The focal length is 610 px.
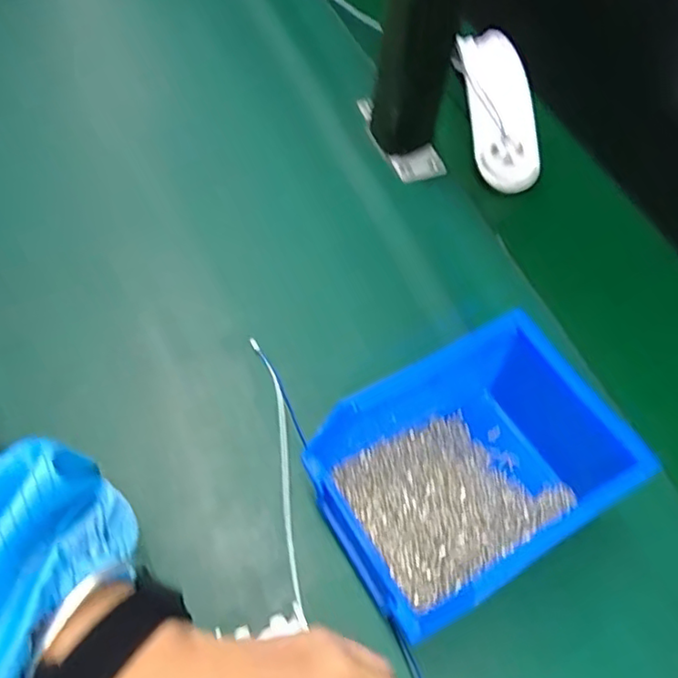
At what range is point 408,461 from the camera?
0.347m

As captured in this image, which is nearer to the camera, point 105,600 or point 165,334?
point 105,600

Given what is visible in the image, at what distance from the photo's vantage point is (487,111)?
501mm

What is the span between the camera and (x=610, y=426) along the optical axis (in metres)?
0.314

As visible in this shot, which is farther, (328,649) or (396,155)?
(396,155)

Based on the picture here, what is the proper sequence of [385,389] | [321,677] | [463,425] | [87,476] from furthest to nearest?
[463,425]
[385,389]
[87,476]
[321,677]

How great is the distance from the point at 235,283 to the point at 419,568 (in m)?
0.770

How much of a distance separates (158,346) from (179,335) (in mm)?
43

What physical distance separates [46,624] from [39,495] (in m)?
0.047

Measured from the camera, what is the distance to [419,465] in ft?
1.144

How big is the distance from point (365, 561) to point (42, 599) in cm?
14.5

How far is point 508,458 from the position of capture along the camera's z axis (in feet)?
1.188

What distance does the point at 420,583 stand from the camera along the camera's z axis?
12.07 inches

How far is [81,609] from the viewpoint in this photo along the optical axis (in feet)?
0.751

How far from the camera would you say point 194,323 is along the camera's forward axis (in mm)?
1040

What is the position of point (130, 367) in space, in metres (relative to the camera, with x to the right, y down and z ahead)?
(-0.373, 0.051, 1.100)

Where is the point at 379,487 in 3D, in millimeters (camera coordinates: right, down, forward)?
(22, 80, 331)

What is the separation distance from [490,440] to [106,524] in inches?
8.57

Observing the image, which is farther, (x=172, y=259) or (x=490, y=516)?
(x=172, y=259)

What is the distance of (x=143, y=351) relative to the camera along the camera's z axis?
1.072 meters

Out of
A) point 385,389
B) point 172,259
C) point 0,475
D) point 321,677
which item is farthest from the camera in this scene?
point 172,259

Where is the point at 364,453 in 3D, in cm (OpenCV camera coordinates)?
(1.4, 6.4, 34.1)

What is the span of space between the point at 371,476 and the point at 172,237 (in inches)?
30.79
